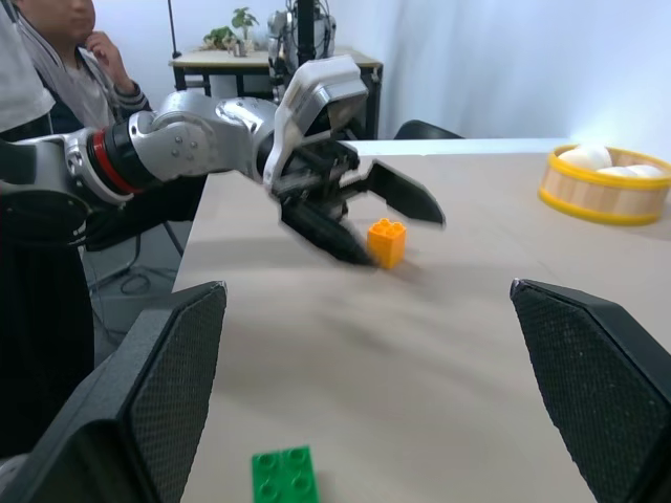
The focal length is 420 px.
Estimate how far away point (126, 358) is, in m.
0.063
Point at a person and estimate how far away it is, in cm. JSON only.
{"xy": [64, 42], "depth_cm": 99.4}
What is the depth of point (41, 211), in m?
0.332
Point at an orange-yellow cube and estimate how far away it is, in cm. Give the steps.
Pixel: (385, 241)
Edge pixels: (383, 267), (388, 218)
Apparent size = sqrt((388 - 383)^2 + (267 - 218)^2) = 49 px
True size ≈ 5.0 cm
Distance from the camera = focal length * true size / apparent size = 420 * 5.0 / 49 = 42.9 cm
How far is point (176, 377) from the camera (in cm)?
7.0
